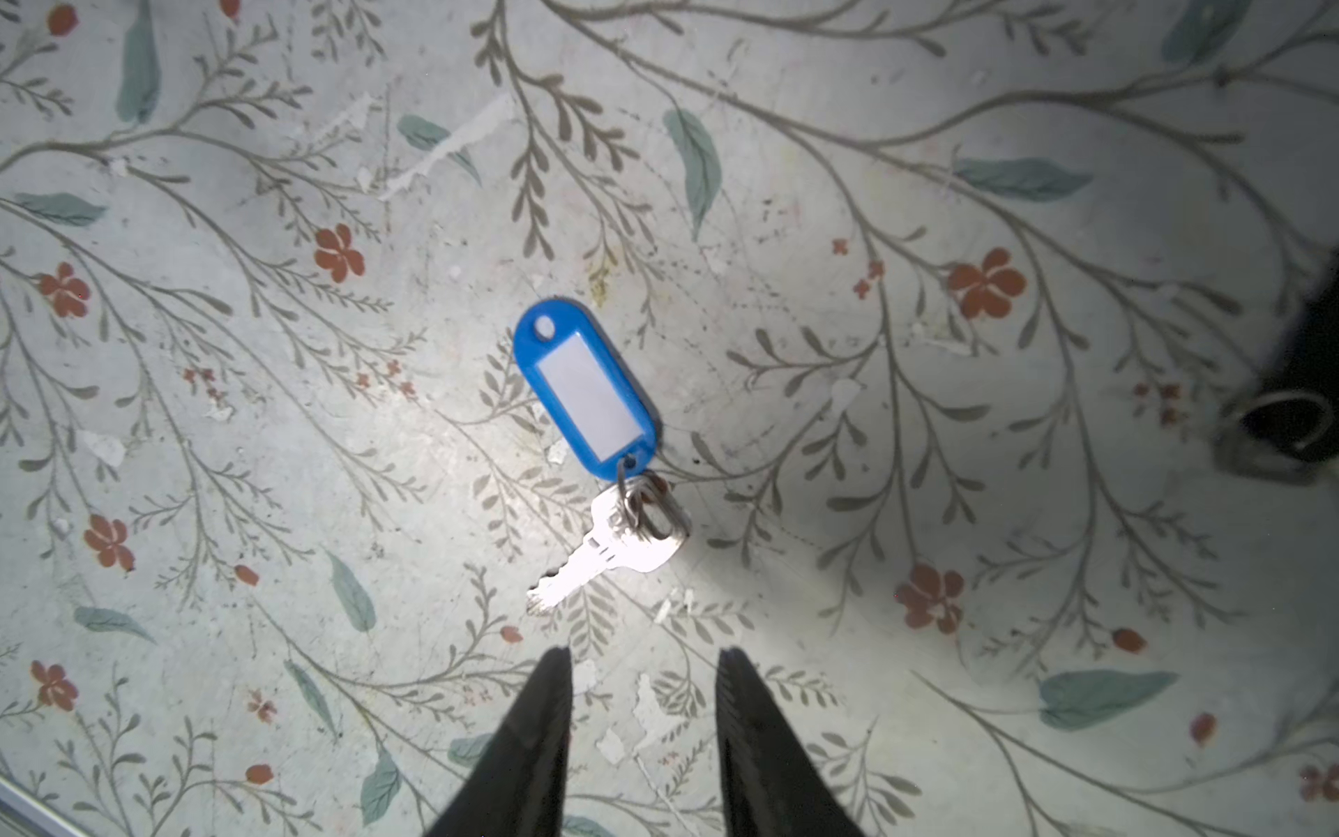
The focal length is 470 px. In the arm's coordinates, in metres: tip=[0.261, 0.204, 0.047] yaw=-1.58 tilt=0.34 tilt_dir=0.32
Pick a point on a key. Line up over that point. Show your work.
Key: pixel (611, 556)
Going straight down, the gripper lands at: (655, 577)
Gap right in the picture ≈ -0.012 m
Gap up in the picture ≈ 0.005 m
Picture right, in the arm's axes = (cos(yaw), sin(yaw)) = (cos(-1.58), sin(-1.58)) = (-0.009, -1.000)
Picture up, in the arm's axes = (-sin(yaw), cos(yaw)) = (1.000, -0.009)
Move = gap right × picture right + gap up × picture up = -0.012 × (-0.009, -1.000) + 0.005 × (1.000, -0.009) = (0.005, 0.012) m
Goal = tip + move = (0.261, 0.204) + (0.005, 0.012) = (0.266, 0.216) m
Length of the move = √(0.005² + 0.012²) = 0.013 m
Lined up before moving (within 0.02 m)? 0.013 < 0.02, so yes
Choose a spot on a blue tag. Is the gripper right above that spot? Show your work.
Blue tag: pixel (587, 388)
Going straight down, the gripper lands at: (655, 577)
Gap right in the picture ≈ -0.017 m
Gap up in the picture ≈ 0.050 m
Picture right, in the arm's axes = (cos(yaw), sin(yaw)) = (cos(-1.58), sin(-1.58)) = (-0.009, -1.000)
Picture up, in the arm's axes = (-sin(yaw), cos(yaw)) = (1.000, -0.009)
Move = gap right × picture right + gap up × picture up = -0.017 × (-0.009, -1.000) + 0.050 × (1.000, -0.009) = (0.050, 0.017) m
Goal = tip + move = (0.261, 0.204) + (0.050, 0.017) = (0.311, 0.221) m
Length of the move = √(0.050² + 0.017²) = 0.053 m
Lined up (within 0.02 m)? 0.053 ≥ 0.02, so no
